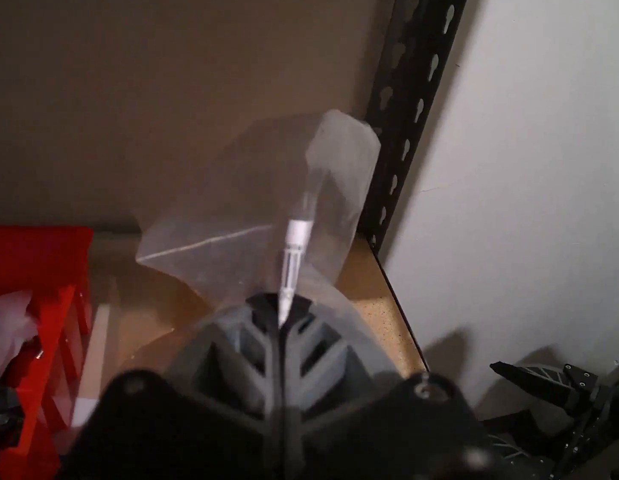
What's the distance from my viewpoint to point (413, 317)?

Close to 24.9 inches.

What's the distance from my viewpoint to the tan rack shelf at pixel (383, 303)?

Close to 15.0 inches.

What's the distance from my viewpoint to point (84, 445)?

Close to 2.5 inches.

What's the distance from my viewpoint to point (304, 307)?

Close to 4.6 inches.

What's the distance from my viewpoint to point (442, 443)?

Close to 2.7 inches.

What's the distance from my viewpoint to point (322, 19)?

Close to 11.9 inches.

